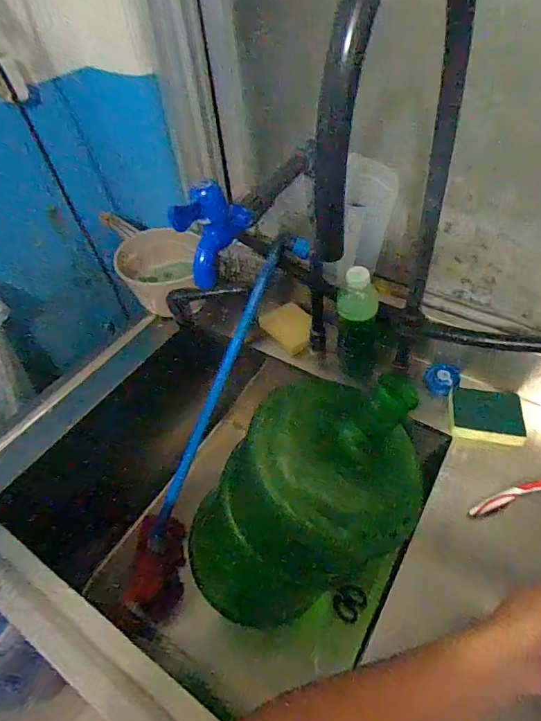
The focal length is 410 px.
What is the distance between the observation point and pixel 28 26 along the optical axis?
595 millimetres

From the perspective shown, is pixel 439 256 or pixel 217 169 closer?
pixel 439 256

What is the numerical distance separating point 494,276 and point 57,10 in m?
0.771

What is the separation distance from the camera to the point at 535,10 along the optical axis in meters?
0.413

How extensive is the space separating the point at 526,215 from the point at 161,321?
2.061ft

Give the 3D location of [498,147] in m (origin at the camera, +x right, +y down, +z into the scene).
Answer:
(0.311, -0.293, 0.528)

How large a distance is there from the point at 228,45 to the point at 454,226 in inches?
18.25

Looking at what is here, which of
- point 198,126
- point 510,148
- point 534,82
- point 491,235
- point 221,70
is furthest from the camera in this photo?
point 198,126

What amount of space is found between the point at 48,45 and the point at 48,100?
0.256 feet

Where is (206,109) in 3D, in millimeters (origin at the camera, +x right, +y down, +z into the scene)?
(-115, -455, 734)

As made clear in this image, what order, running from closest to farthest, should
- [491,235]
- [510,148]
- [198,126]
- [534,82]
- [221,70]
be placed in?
[534,82]
[510,148]
[491,235]
[221,70]
[198,126]

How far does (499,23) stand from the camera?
435 mm

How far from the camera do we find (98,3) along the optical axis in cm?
58.5

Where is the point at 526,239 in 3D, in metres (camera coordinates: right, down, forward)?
(0.383, -0.182, 0.583)

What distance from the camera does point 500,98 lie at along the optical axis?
1.599ft

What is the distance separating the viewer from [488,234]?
0.607 m

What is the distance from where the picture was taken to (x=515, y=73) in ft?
1.518

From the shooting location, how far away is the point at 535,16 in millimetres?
416

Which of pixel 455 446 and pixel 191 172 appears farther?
pixel 191 172

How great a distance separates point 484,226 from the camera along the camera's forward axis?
60.4 cm

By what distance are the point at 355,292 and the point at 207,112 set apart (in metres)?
0.470

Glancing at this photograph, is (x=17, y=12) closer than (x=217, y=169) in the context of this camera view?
Yes

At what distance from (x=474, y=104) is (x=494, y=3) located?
0.342 feet
